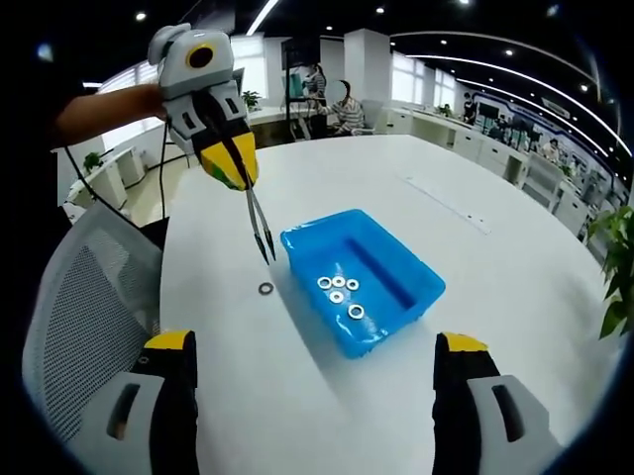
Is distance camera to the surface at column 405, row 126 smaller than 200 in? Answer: yes
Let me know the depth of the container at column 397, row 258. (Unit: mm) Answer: 243 mm, roughly.
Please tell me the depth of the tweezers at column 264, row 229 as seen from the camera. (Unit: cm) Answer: About 19.9 cm.
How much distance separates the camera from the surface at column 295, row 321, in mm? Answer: I'd estimate 219 mm.
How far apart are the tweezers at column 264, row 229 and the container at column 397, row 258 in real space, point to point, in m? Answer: Looks like 0.158 m.
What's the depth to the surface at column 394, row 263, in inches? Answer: Roughly 9.8 in.
